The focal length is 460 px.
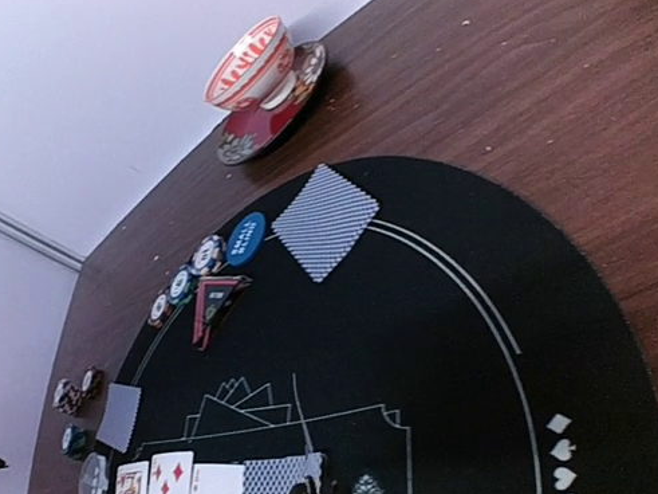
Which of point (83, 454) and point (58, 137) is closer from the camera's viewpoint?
point (83, 454)

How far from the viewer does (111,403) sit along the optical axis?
1.362 ft

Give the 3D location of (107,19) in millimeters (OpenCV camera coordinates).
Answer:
(-270, -282, 468)

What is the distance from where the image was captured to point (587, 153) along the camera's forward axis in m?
0.195

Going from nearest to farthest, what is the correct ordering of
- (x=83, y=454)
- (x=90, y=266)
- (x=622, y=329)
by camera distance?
(x=622, y=329)
(x=83, y=454)
(x=90, y=266)

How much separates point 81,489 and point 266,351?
288mm

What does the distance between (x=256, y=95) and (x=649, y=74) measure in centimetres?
33.0

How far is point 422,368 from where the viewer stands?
8.05 inches

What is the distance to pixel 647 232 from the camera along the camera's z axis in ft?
0.520

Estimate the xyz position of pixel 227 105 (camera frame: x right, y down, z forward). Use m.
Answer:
(-0.097, -0.137, 0.418)

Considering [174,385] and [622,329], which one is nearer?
[622,329]

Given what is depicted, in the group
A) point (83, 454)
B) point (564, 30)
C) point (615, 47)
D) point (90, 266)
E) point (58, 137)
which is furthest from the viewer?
point (90, 266)

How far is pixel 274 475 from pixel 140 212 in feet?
1.702

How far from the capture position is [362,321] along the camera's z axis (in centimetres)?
24.4

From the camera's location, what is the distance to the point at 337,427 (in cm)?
22.1

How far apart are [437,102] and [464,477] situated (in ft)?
0.755

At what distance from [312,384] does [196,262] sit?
19.8 cm

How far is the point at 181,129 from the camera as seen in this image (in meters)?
0.613

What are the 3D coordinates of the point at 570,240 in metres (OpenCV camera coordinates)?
(0.106, -0.003, 0.182)

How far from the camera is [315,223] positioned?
313 millimetres

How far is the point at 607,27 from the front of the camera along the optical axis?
0.705 ft

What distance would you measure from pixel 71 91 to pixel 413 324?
22.67 inches

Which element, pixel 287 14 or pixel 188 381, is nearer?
pixel 188 381
